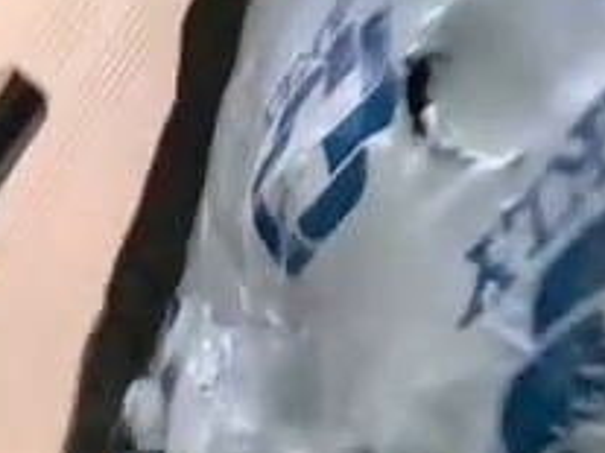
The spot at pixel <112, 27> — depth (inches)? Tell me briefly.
13.6 inches from the camera.

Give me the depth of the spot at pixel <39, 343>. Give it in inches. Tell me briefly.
14.1 inches, roughly.

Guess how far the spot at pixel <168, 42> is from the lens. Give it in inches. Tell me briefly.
About 14.2 inches from the camera.

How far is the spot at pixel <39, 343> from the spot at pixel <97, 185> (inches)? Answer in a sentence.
It's about 2.5 inches.

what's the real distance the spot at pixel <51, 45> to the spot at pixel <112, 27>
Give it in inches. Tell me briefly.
Around 1.0 inches, point to point.

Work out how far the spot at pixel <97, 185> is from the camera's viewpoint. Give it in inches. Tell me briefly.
Roughly 14.1 inches.

